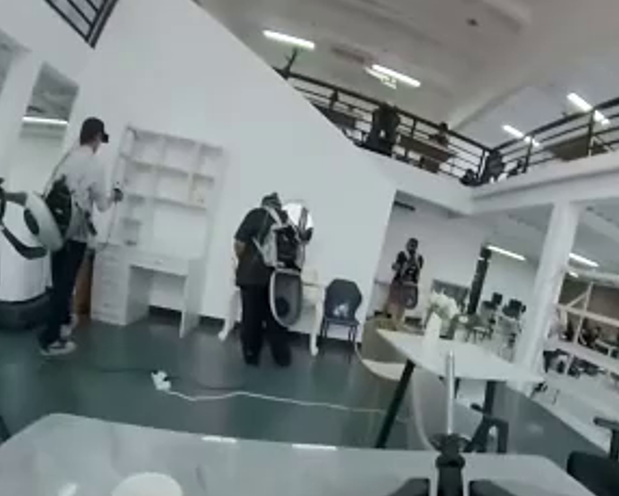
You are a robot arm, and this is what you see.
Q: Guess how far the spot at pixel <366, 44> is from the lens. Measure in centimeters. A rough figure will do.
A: 745 centimeters
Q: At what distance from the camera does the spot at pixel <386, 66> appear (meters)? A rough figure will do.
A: 7.72 meters
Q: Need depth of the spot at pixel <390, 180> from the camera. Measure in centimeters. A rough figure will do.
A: 396 centimeters
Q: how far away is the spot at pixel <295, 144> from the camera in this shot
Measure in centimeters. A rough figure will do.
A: 387 centimeters
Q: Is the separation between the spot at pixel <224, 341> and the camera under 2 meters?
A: no
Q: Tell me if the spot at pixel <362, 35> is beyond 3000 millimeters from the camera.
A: yes
